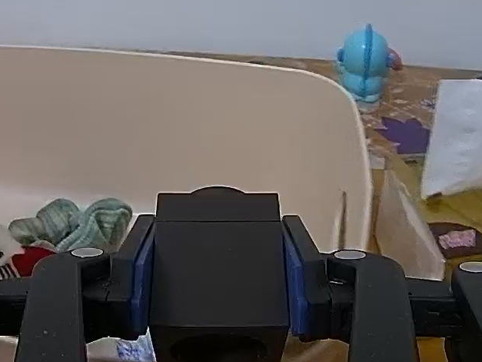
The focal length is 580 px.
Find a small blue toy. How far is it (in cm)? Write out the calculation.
Location: (363, 61)
Opposite edges: (344, 41), (384, 84)
Span in the image = √((384 − 344)² + (84 − 41)²) = 59 px
Real span ≈ 5.5 cm
Distance from the camera = focal length × real span / span in the image = 580 × 5.5 / 59 = 54.1 cm
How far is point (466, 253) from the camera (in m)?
0.260
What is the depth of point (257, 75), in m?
0.322
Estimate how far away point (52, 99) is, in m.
0.354
